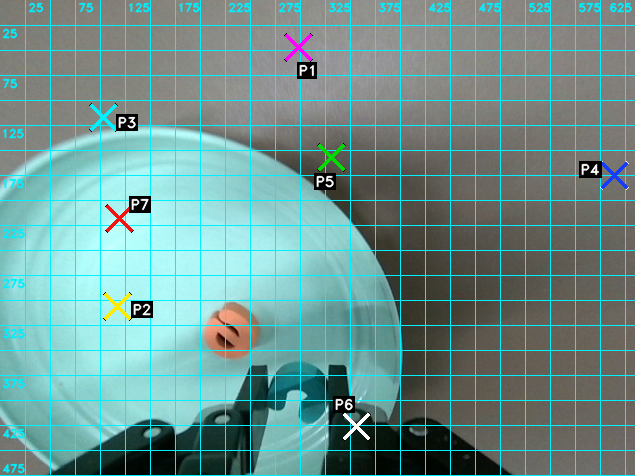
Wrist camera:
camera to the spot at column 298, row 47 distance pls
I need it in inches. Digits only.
6.2
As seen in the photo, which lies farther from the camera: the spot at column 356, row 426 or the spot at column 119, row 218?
spot at column 119, row 218
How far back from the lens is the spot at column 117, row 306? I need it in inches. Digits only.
7.3
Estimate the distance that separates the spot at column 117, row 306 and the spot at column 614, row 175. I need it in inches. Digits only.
9.2
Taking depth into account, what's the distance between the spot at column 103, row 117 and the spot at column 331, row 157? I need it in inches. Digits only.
4.0
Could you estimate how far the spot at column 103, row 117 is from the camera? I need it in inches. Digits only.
6.6
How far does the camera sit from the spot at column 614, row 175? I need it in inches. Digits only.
6.5
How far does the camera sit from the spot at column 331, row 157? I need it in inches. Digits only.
6.6
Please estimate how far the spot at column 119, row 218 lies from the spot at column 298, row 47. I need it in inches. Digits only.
4.2
